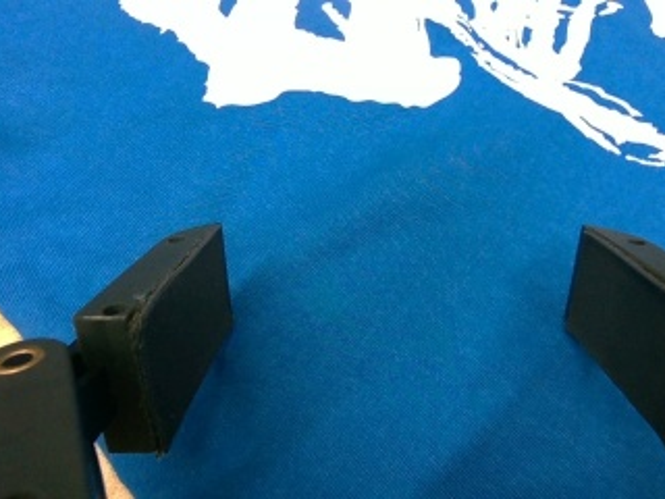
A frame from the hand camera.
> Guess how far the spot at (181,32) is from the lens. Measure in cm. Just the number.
14.6
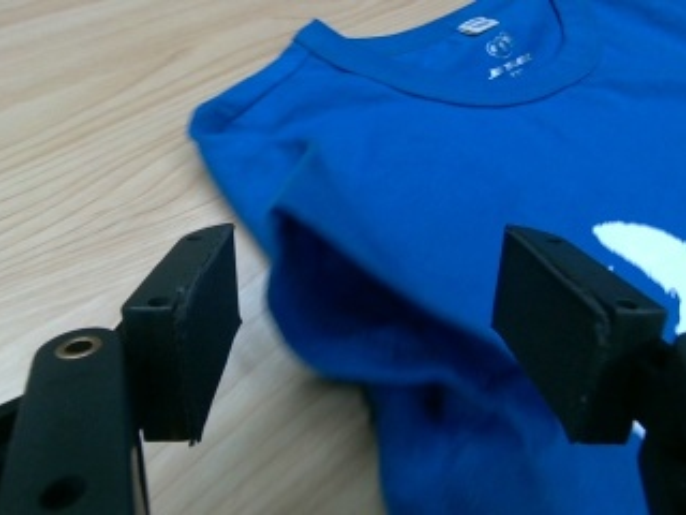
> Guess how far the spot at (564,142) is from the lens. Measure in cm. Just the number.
18.4
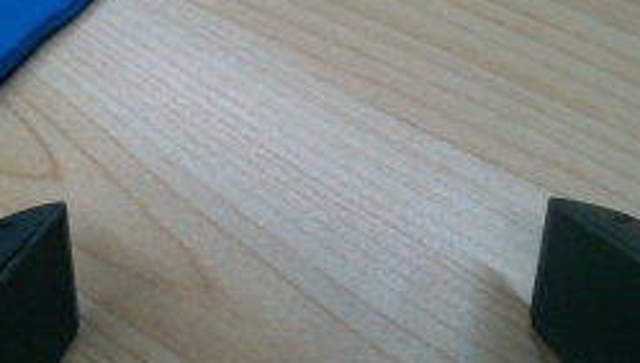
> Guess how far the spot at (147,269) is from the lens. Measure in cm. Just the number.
10.2
